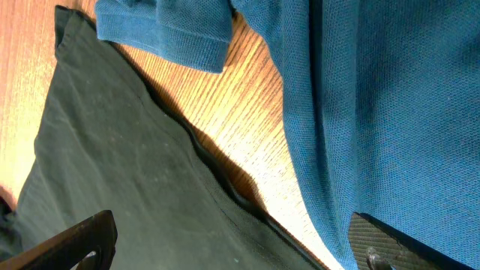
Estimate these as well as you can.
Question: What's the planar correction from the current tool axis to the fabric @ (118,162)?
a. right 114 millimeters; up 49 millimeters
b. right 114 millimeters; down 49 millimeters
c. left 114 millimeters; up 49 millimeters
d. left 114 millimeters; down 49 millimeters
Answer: d.

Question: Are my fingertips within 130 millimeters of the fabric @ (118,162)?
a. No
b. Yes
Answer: a.

